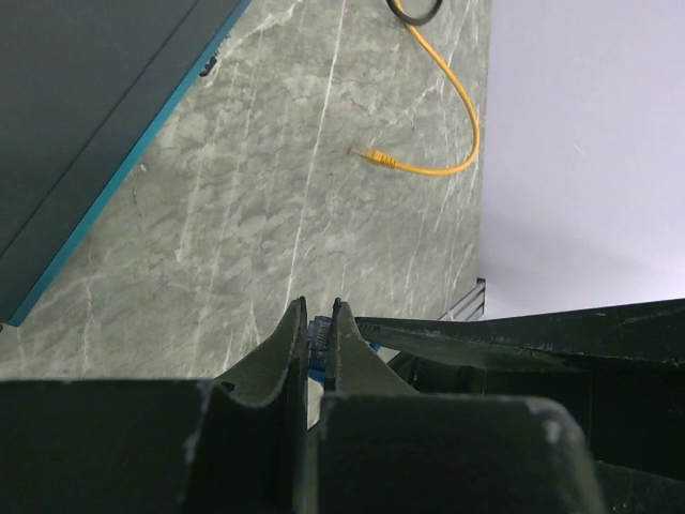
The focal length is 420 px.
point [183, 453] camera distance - 0.031 m
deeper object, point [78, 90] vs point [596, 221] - Point [596, 221]
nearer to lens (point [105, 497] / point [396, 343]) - Point [105, 497]
